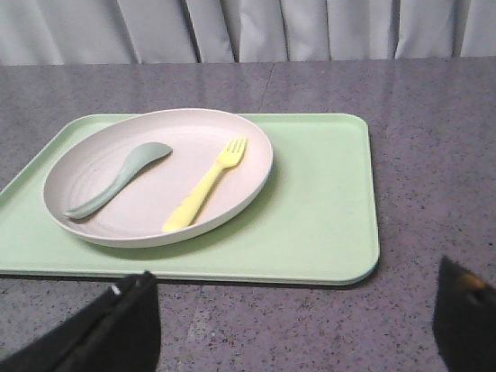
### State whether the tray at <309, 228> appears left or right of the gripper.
right

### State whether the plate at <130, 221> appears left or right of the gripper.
left

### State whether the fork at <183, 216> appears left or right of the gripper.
left

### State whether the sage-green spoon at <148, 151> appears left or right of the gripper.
left

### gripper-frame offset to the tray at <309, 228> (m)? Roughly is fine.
right: 0.02 metres, then down: 0.11 metres, then forward: 0.26 metres

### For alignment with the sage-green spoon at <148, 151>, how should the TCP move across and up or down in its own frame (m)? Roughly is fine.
left: 0.15 metres, then down: 0.07 metres

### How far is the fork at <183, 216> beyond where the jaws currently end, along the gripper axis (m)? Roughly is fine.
approximately 0.27 metres

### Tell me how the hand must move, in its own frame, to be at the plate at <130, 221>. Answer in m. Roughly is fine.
left: 0.15 metres, then down: 0.11 metres, then forward: 0.28 metres

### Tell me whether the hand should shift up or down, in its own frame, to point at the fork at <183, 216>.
down

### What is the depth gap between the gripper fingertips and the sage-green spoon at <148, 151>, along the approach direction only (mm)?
approximately 365 millimetres

